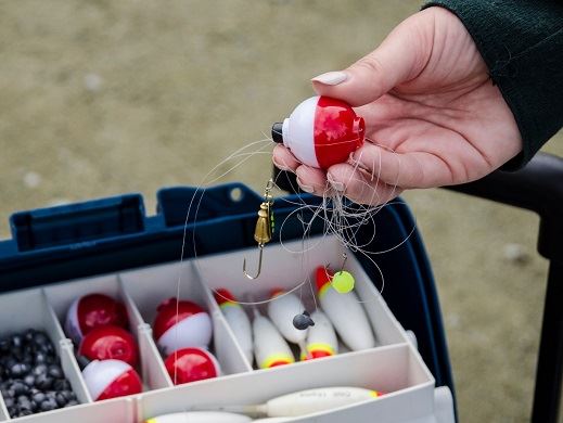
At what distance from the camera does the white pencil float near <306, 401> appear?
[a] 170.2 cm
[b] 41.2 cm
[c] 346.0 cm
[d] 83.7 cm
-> d
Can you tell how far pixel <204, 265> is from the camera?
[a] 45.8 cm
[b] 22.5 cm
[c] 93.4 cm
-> c
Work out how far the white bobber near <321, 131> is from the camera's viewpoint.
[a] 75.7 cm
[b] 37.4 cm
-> a
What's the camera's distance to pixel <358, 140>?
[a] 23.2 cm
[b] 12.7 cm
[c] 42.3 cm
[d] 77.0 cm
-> d
